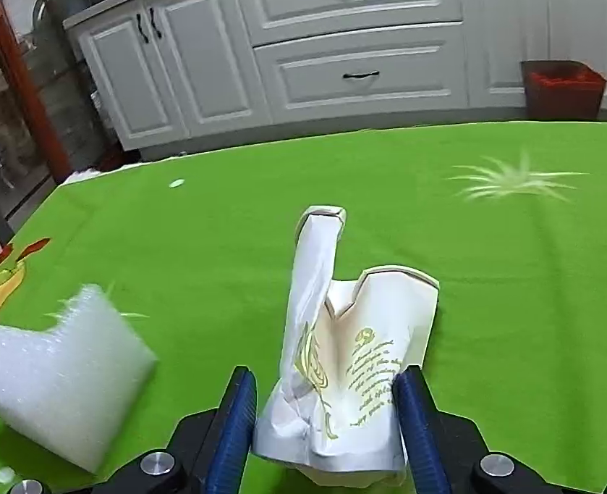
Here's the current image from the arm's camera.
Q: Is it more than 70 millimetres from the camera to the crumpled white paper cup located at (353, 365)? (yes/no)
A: yes
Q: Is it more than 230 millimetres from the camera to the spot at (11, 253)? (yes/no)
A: yes
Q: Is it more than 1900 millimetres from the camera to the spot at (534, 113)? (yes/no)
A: no
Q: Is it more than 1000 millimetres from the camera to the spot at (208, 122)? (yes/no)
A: yes
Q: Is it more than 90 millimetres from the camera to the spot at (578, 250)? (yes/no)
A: yes
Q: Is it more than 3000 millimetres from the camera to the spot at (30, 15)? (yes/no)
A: no
